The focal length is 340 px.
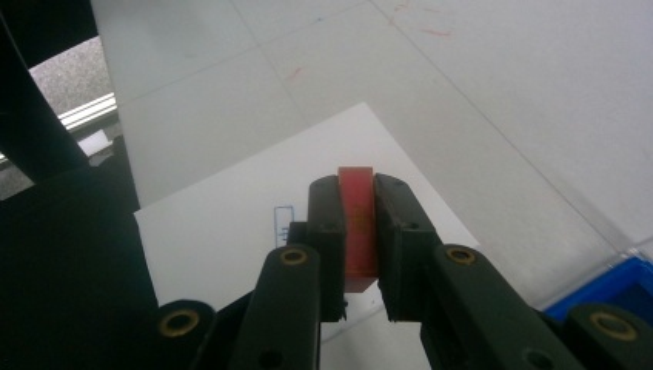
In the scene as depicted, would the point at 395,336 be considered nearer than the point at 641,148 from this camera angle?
Yes

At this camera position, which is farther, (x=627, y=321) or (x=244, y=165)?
(x=244, y=165)

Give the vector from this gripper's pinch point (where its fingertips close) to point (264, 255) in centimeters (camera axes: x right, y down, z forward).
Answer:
(-4.0, 2.9, 5.4)

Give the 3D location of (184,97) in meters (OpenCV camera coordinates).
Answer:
(-0.095, -0.058, 0.224)

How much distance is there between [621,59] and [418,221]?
219mm

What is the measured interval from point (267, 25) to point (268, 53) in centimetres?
3.0

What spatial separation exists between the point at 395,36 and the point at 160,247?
7.84 inches

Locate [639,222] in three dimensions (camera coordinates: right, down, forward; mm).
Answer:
(148, 18, 157)

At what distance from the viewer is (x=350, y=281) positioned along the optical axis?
9.3cm

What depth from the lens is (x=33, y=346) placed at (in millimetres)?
156

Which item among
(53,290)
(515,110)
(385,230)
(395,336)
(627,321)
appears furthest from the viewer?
(515,110)

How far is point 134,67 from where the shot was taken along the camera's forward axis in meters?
0.242

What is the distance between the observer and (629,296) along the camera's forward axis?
13.0 cm

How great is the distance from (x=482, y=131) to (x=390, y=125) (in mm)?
52

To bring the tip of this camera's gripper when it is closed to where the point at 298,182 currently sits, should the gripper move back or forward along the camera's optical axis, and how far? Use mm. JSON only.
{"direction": "forward", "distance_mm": 72}

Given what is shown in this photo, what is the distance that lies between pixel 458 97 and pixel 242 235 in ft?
0.488

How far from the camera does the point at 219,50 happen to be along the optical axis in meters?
0.243

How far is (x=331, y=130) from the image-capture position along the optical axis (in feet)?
0.653

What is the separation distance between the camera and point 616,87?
7.65 inches

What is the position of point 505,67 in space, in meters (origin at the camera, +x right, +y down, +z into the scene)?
(0.113, -0.074, 0.209)

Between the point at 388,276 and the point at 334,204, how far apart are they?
24mm

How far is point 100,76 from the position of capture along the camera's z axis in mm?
1186

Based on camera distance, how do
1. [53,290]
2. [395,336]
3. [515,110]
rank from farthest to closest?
1. [515,110]
2. [53,290]
3. [395,336]

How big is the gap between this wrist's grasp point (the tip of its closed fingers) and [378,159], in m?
0.079

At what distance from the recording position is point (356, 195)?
0.105m

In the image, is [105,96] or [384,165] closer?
[384,165]

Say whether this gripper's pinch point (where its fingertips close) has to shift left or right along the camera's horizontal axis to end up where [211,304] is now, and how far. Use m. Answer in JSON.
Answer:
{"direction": "left", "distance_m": 0.063}
